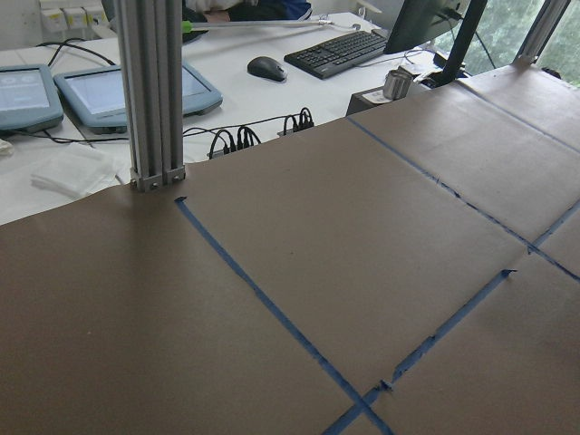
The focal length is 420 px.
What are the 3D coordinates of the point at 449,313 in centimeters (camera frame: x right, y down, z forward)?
(19.4, 11.3, 51.2)

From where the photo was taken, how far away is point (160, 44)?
44.8cm

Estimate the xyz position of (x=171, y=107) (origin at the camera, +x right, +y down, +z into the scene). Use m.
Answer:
(-0.142, -0.135, 0.506)

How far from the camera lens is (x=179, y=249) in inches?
20.02

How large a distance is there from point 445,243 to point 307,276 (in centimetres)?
22.2

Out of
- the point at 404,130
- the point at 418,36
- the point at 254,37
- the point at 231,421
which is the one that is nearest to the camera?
the point at 231,421

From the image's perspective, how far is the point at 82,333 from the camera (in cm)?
41.2

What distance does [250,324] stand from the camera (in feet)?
1.483

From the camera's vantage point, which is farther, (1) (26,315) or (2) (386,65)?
(2) (386,65)

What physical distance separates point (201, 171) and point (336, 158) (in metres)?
0.229

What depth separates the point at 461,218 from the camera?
2.137 feet

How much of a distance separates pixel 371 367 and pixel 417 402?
5.5 cm

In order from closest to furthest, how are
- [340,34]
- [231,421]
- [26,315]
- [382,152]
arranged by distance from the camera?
[231,421] → [26,315] → [382,152] → [340,34]

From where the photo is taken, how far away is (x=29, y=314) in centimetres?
41.7

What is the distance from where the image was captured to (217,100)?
92.2 centimetres

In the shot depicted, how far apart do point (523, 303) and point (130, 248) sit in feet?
1.633

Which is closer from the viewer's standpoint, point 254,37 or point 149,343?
point 149,343

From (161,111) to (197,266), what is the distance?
190mm

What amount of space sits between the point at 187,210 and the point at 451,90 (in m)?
0.752

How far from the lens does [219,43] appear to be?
1.217m

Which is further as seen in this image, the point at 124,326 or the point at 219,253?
the point at 219,253

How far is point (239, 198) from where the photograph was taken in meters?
0.595

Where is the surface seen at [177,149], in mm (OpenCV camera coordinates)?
(-149, -93, 553)
